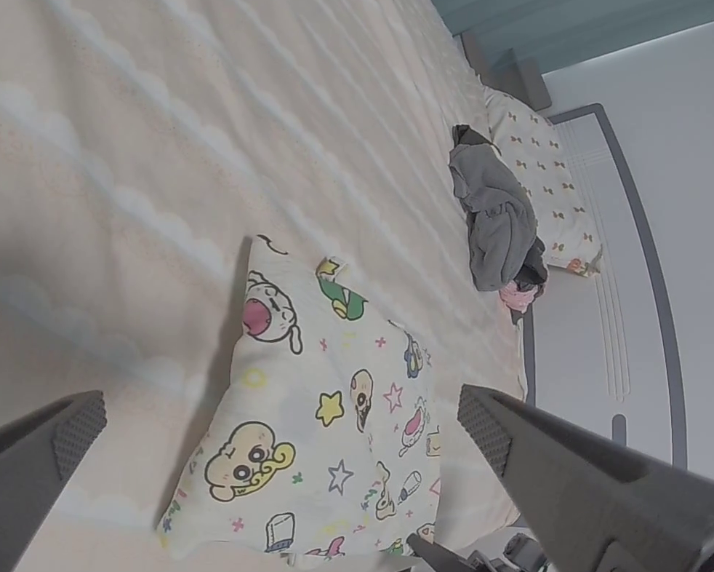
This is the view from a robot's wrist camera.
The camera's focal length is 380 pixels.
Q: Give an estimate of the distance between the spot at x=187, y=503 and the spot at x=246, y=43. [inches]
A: 13 in
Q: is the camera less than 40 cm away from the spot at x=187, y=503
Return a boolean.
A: true
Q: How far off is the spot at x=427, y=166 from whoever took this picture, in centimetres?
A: 61 cm
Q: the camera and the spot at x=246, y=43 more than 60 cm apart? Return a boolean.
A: false
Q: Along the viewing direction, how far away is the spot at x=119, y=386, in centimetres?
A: 17 cm
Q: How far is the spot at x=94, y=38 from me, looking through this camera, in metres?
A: 0.15 m
